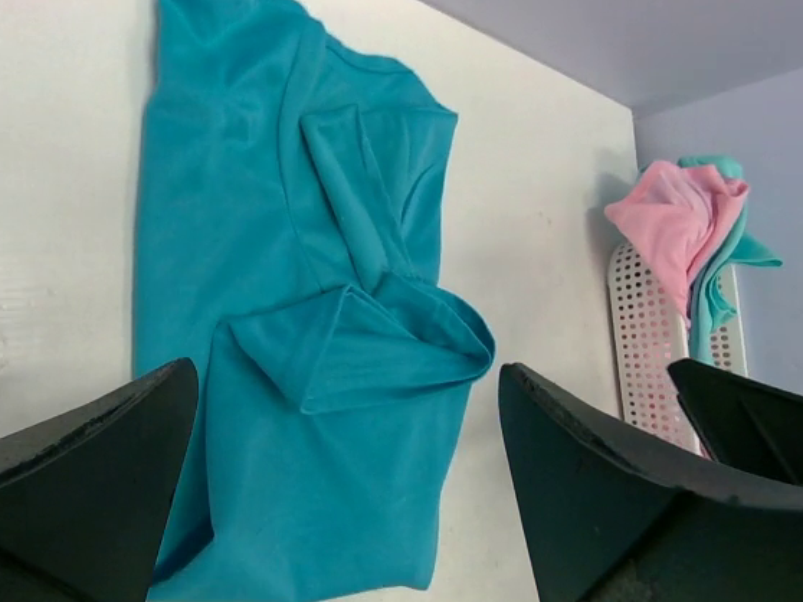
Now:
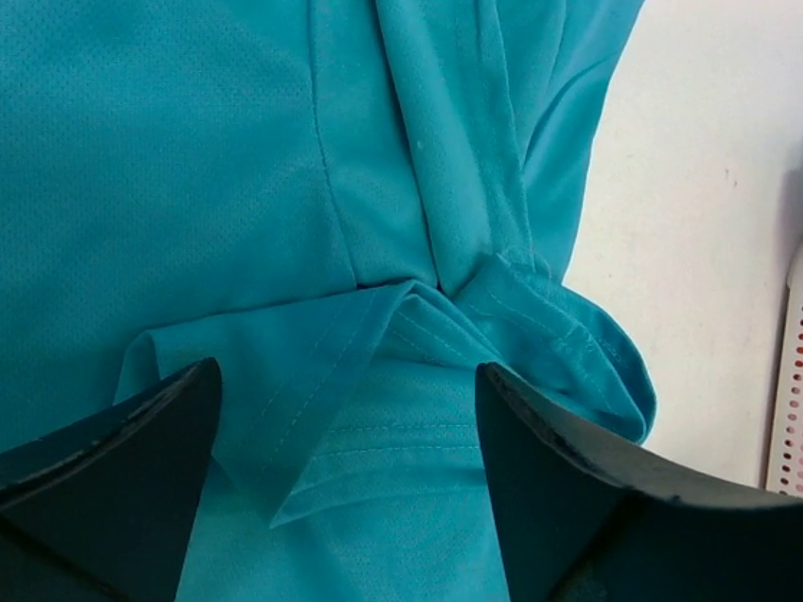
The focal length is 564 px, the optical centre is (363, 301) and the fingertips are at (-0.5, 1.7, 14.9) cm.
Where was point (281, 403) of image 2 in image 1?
[294, 355]
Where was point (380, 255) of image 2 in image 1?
[330, 275]
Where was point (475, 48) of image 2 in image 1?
[363, 167]
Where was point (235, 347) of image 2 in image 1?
[266, 328]
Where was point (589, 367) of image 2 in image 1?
[453, 327]
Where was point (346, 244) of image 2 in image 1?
[312, 272]
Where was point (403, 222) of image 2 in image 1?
[339, 258]
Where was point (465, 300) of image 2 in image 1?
[379, 296]
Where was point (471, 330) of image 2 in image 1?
[385, 313]
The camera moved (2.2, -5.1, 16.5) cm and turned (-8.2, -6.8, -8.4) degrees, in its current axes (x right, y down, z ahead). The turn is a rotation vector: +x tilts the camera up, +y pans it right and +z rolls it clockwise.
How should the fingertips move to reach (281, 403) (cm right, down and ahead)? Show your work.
Match in image 1: (294, 355)
Lens distortion: small
Without the rotation = (294, 355) rotated by (8.2, 6.8, 8.4) degrees = (360, 269)
Parallax in y = 269 - 403 = -134 px
Pixels from centre = 269 - 301 = -32 px
Depth = (focal length * move down - pixels from centre * move ahead) / parallax = (564 * (-5.1) - (-32) * 16.5) / (-134) = (-2876.4 - (-528)) / (-134) = -2348.4 / (-134) = 17.5 cm
Right of the camera = (x - centre x) * depth / focal length = (281 - 363) * 17.5 / 564 = -2.5 cm
Down from the camera = (y - centre y) * depth / focal length = (403 - 301) * 17.5 / 564 = 3.2 cm
Offset = (right, down, depth) - fingertips = (-2.5, 3.2, 17.5) - (-0.5, 1.7, 14.9) = (-2.0, 1.5, 2.6) cm
Would the fingertips close on that exact spot? no
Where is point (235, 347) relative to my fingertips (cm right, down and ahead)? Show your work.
Match in image 1: (266, 328)
Lens distortion: small
Without the rotation = (266, 328) rotated by (8.2, 6.8, 8.4) degrees = (336, 238)
Parallax in y = 238 - 347 = -109 px
Pixels from centre = 238 - 301 = -63 px
Depth = (focal length * move down - pixels from centre * move ahead) / parallax = (564 * (-5.1) - (-63) * 16.5) / (-109) = (-2876.4 - (-1039.5)) / (-109) = -1836.9 / (-109) = 16.9 cm
Right of the camera = (x - centre x) * depth / focal length = (235 - 363) * 16.9 / 564 = -3.8 cm
Down from the camera = (y - centre y) * depth / focal length = (347 - 301) * 16.9 / 564 = 1.4 cm
Offset = (right, down, depth) - fingertips = (-3.8, 1.4, 16.9) - (-0.5, 1.7, 14.9) = (-3.3, -0.3, 2.0) cm
Would the fingertips close on that exact spot? maybe
